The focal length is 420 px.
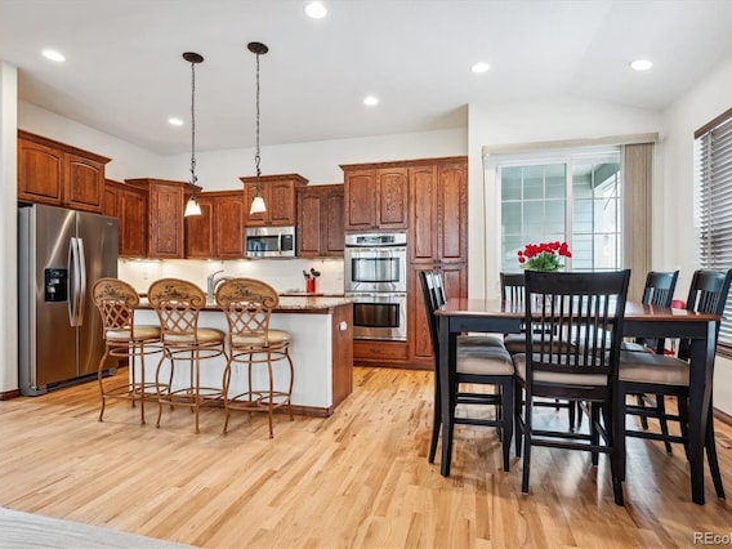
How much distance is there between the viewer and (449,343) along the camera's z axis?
2.20 metres

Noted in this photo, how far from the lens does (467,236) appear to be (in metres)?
4.63

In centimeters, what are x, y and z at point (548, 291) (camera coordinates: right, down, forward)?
(82, 8, 190)

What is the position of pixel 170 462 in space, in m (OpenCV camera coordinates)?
(-1.11, 1.06, 2.38)

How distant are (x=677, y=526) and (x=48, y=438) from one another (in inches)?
137

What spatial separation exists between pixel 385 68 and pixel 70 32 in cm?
245

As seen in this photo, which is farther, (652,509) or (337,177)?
(337,177)

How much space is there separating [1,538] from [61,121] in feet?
18.3

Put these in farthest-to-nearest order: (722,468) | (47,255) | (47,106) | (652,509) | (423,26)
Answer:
(47,106) → (47,255) → (423,26) → (722,468) → (652,509)

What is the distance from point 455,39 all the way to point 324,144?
281 centimetres

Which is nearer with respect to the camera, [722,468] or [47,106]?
[722,468]

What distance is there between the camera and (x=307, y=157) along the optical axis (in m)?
5.80

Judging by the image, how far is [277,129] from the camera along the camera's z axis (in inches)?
207

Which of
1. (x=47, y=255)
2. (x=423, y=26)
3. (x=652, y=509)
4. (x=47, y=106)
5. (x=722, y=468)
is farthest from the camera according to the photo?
(x=47, y=106)

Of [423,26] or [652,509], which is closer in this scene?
[652,509]

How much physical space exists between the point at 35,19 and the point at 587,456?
15.2 feet

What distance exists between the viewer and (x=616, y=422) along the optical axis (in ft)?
6.37

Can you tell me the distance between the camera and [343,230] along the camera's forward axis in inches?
208

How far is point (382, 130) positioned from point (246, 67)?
6.90 ft

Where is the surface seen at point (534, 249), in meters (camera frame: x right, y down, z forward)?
(1.07, -0.16, 2.68)

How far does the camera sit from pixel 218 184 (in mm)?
6109

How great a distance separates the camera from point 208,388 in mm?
3222

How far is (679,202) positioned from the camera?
3781mm
